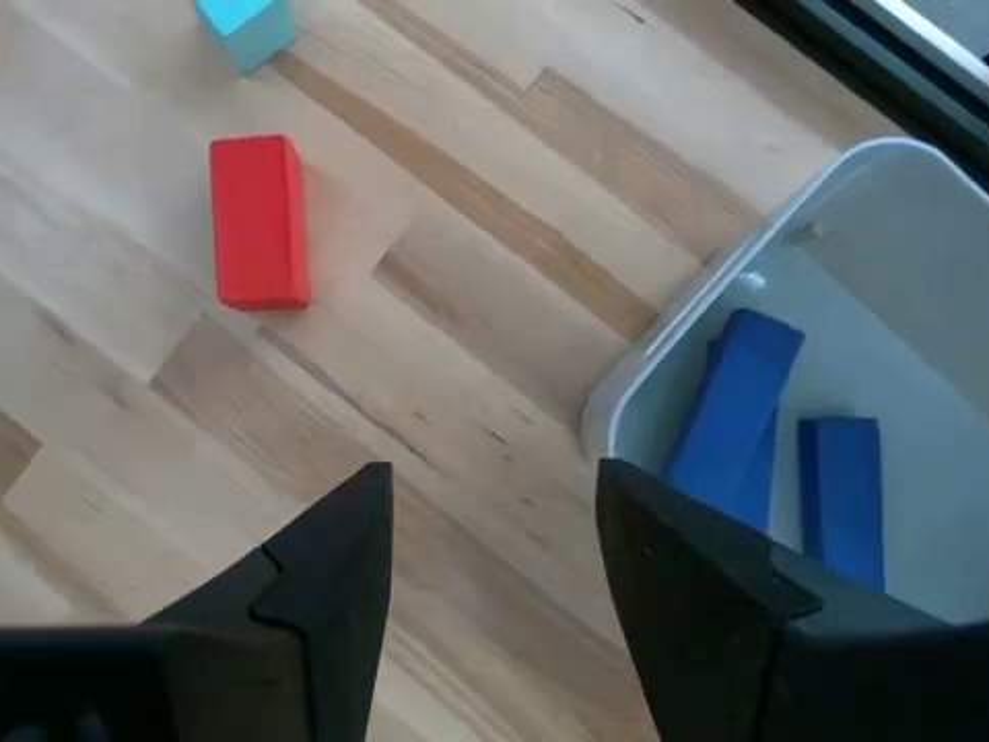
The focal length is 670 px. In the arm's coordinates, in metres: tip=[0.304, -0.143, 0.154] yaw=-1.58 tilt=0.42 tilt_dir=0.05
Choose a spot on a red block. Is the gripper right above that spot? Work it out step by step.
Red block: pixel (258, 219)
Where the gripper would land: (477, 441)
Error right in the image ~ -0.082 m
Error up in the image ~ 0.082 m
Image right, in the arm's axes = (cos(yaw), sin(yaw)) = (cos(-1.58), sin(-1.58)) = (-0.009, -1.000)
Image up, in the arm's axes = (-sin(yaw), cos(yaw)) = (1.000, -0.009)
Move = error right * image right + error up * image up = -0.082 * (-0.009, -1.000) + 0.082 * (1.000, -0.009) = (0.083, 0.081) m
New position = tip + move = (0.304, -0.143) + (0.083, 0.081) = (0.387, -0.062) m
Length of the move = sqrt(0.083**2 + 0.081**2) = 0.116 m
Lined up (within 0.02 m)? 0.116 >= 0.02, so no
